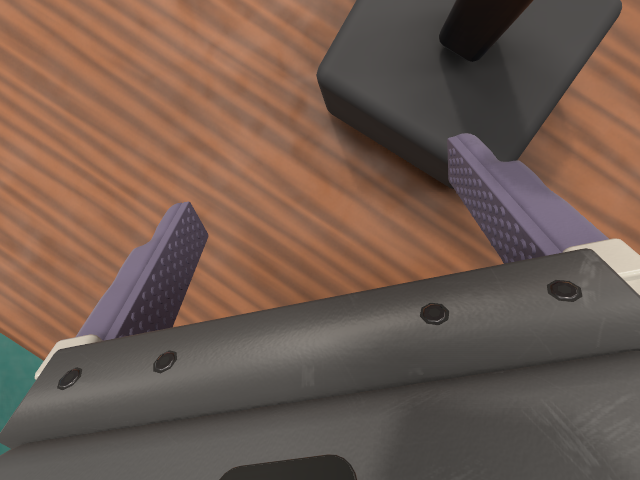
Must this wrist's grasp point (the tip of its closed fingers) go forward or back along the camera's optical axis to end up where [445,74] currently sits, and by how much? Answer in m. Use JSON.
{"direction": "forward", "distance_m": 0.029}

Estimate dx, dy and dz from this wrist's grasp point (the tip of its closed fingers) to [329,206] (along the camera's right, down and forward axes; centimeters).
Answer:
(0.8, -0.5, 11.9)

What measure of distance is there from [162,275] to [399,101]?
14.4 cm

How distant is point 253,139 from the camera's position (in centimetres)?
26.9

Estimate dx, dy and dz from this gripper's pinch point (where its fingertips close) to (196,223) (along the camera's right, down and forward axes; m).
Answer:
(-0.054, 0.014, 0.003)

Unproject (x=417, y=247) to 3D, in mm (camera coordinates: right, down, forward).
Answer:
(75, 6, 267)

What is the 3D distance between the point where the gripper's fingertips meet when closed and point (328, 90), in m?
0.075

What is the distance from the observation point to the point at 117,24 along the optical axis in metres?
0.269

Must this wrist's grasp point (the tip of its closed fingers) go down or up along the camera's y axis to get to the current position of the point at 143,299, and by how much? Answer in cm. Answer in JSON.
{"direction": "down", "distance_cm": 4.0}

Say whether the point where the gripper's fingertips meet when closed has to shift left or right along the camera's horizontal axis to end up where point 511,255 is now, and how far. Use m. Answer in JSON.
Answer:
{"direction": "right", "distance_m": 0.055}

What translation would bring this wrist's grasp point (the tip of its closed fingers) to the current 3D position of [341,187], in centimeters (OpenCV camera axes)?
(1.8, -1.9, 11.6)

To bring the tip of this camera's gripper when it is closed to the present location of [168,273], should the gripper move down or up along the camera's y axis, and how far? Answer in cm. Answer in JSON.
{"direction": "down", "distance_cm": 3.4}

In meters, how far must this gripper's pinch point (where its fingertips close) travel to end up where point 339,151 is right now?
0.122

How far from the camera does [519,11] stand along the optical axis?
12.3 cm

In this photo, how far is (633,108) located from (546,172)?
0.068 meters

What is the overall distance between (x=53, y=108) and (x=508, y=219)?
344 millimetres

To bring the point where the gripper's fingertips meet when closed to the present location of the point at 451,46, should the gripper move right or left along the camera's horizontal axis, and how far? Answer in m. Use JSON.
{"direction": "right", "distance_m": 0.064}

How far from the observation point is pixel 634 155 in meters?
0.243

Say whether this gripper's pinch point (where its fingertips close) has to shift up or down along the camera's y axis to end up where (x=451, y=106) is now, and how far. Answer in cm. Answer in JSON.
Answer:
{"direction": "up", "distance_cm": 4.8}

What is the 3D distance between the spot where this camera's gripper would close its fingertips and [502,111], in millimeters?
109
